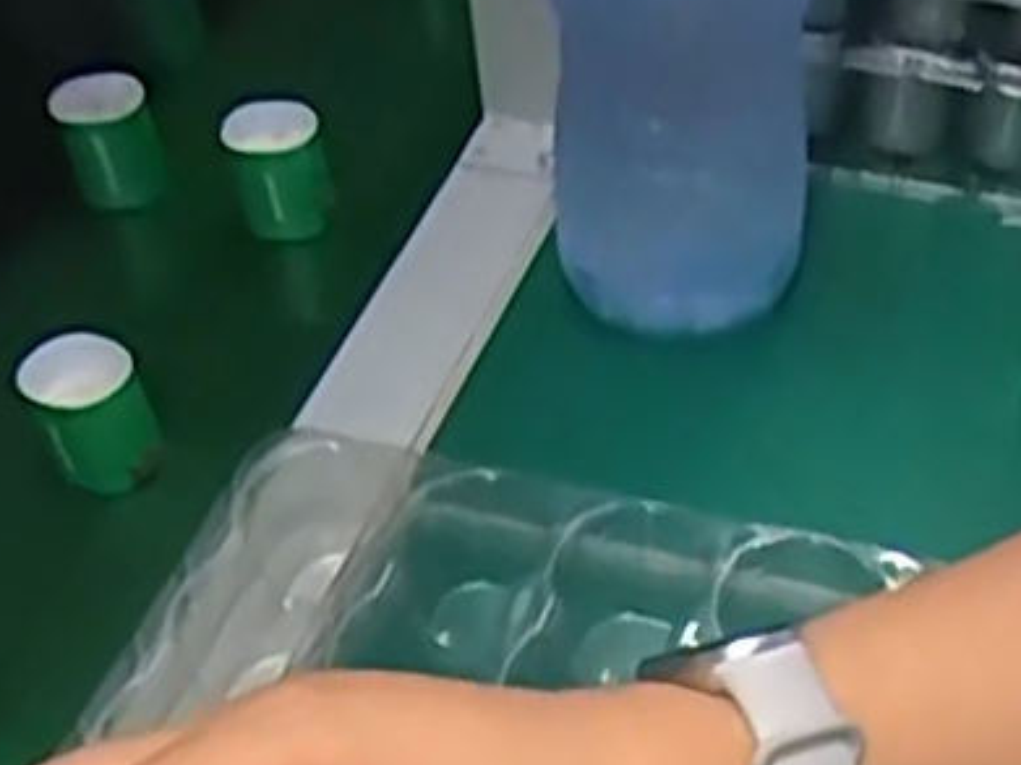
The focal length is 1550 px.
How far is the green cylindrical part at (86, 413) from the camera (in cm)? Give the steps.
Edge pixels: (51, 336), (135, 487)
Real size: about 4.9 cm
Size in the image = sqrt((135 - 51)^2 + (487 - 336)^2) = 173 px
Distance = focal length * real size / size in the image = 1550 * 4.9 / 173 = 43.9 cm
